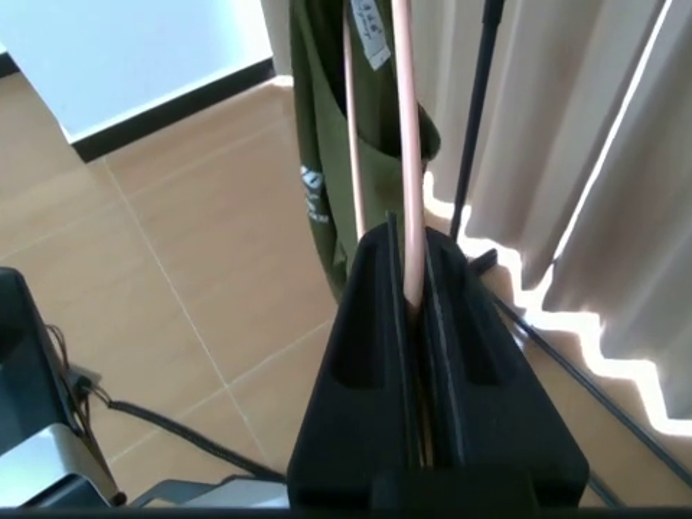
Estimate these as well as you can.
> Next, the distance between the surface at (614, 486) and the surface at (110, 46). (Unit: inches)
Roughly 76.5 in.
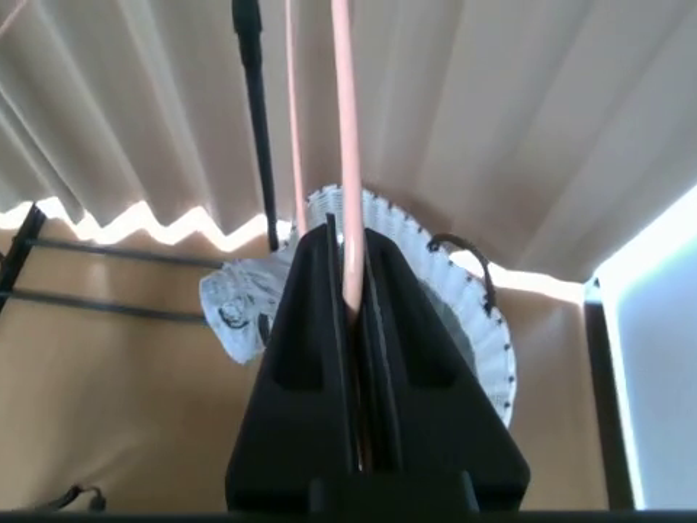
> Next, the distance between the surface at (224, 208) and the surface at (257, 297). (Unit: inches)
Roughly 23.1 in.
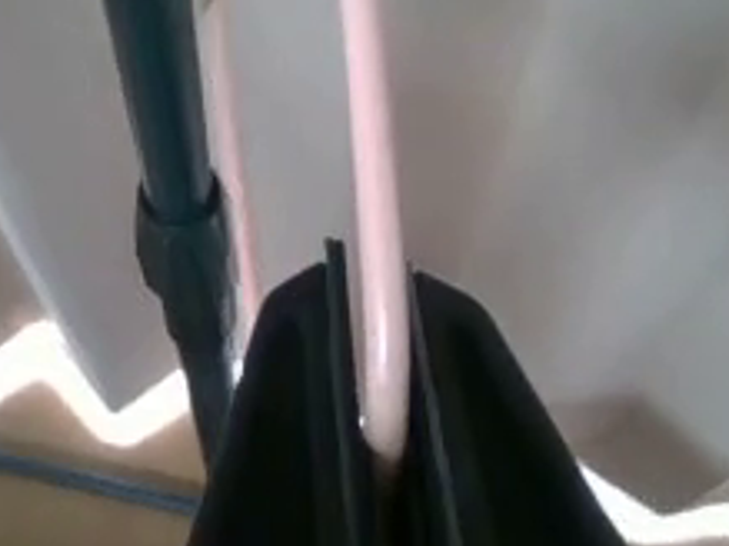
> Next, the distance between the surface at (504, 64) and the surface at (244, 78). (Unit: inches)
Roughly 5.9 in.
